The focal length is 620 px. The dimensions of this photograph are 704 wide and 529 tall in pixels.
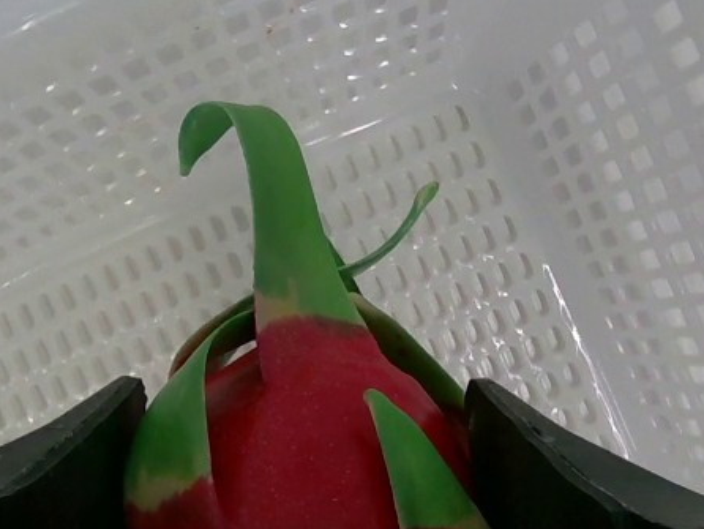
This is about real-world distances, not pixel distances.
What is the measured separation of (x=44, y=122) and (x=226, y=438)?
133 mm

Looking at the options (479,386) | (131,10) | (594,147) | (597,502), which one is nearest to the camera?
(597,502)

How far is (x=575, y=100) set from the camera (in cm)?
22.1

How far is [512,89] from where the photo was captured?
0.24 m

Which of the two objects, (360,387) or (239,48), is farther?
(239,48)

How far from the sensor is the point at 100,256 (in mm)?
244

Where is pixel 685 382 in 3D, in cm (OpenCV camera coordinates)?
(12.3, 4.4, 22.9)

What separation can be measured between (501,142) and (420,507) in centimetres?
18.1

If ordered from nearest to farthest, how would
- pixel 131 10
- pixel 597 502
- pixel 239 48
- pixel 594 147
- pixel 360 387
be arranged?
1. pixel 597 502
2. pixel 360 387
3. pixel 131 10
4. pixel 239 48
5. pixel 594 147

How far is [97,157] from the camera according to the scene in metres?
0.21

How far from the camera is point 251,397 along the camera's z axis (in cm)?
11.0

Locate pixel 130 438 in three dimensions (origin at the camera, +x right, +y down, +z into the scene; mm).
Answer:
(-44, 35, 120)

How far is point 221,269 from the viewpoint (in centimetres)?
24.5

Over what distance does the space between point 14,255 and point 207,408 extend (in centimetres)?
16.4

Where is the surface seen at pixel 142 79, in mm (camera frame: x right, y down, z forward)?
(-64, -56, 191)

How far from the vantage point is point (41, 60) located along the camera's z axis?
0.17 m

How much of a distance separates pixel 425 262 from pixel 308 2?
0.345 feet

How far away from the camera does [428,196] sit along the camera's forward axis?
0.816ft

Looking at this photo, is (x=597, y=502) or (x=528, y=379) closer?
(x=597, y=502)

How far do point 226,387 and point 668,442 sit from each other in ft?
0.65

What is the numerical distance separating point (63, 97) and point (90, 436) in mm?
121

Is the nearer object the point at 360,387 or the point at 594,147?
the point at 360,387

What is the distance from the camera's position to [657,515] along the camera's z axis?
0.07m
